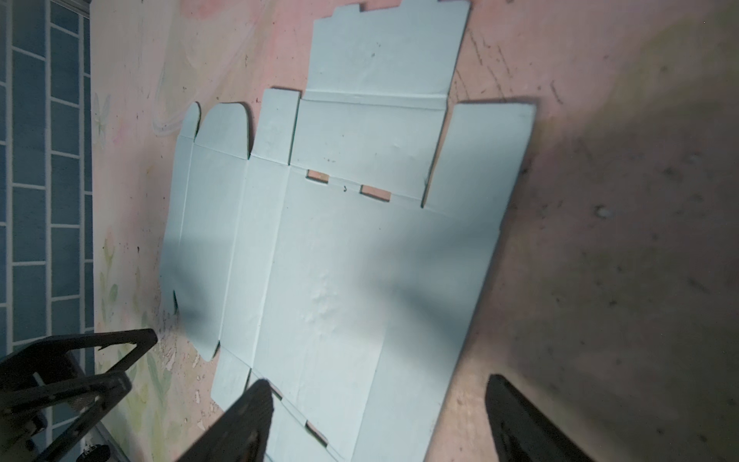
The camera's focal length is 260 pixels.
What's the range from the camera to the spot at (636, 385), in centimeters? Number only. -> 8.6
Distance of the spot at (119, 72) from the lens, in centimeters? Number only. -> 38.3
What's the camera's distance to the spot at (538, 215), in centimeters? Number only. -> 10.1
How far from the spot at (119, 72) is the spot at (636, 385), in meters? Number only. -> 0.617
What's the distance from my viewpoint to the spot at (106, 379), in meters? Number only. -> 0.169
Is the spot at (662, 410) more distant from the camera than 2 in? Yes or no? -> Yes.
